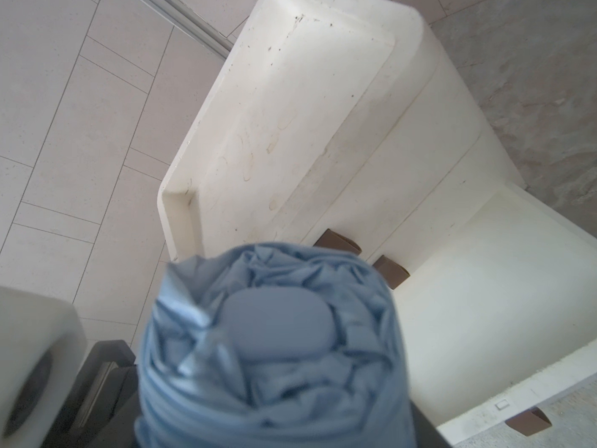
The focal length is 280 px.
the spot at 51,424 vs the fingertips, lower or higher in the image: lower
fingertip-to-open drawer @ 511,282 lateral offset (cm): right 24.6
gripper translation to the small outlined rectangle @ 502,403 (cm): right 17.6, down 13.0, forward 6.8
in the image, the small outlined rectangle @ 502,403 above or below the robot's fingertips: below
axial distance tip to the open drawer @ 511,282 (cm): 16.7
